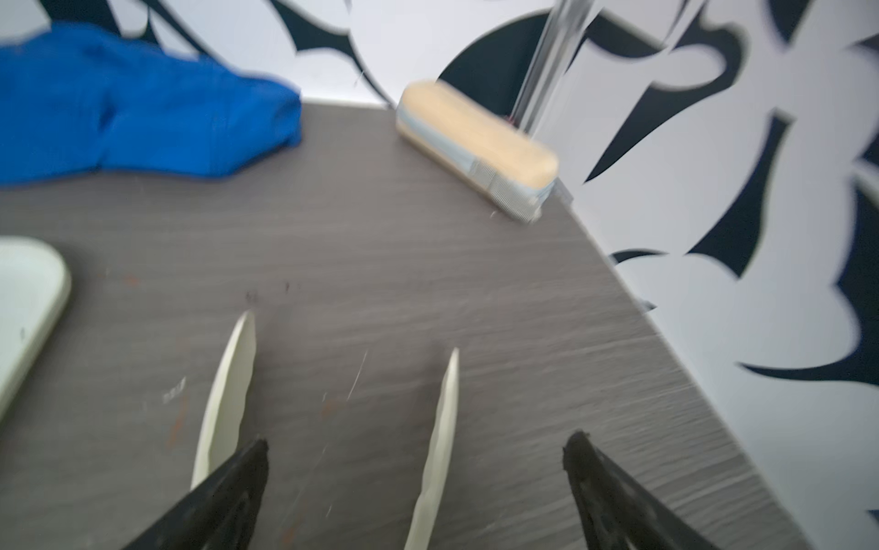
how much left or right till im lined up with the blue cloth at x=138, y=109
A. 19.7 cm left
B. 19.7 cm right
A
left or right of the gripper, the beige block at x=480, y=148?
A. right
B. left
A
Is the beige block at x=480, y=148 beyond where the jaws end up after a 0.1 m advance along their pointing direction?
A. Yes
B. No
A
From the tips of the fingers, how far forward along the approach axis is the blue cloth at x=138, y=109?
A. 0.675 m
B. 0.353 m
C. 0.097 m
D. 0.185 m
D
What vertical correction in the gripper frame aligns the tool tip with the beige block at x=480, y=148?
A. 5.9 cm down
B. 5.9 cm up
B
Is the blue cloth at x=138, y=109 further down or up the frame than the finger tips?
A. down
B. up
B
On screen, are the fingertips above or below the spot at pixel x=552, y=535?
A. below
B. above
B
